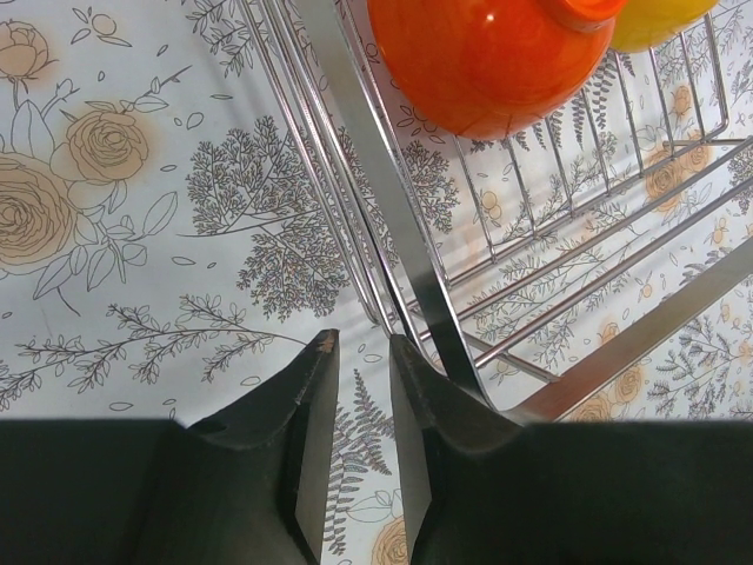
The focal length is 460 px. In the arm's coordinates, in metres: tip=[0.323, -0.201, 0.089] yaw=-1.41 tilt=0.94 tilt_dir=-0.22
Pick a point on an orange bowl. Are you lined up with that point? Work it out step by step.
Orange bowl: at (485, 67)
Spot straight below the gripper: (296, 321)
Gap right in the image ≈ 0.054 m
Gap up in the image ≈ 0.101 m
Image right, in the arm's axes = (cos(yaw), sin(yaw)) = (cos(-1.41), sin(-1.41)) = (0.160, -0.987)
Image up, in the arm's axes = (-sin(yaw), cos(yaw)) = (0.987, 0.160)
Move = gap right × image right + gap up × image up = 0.054 × (0.160, -0.987) + 0.101 × (0.987, 0.160) = (0.108, -0.037) m
Target = tip + move = (0.323, -0.201) + (0.108, -0.037) = (0.431, -0.238) m
Length of the move = √(0.108² + (-0.037)²) = 0.114 m
Lined up (within 0.02 m)? 0.114 ≥ 0.02, so no
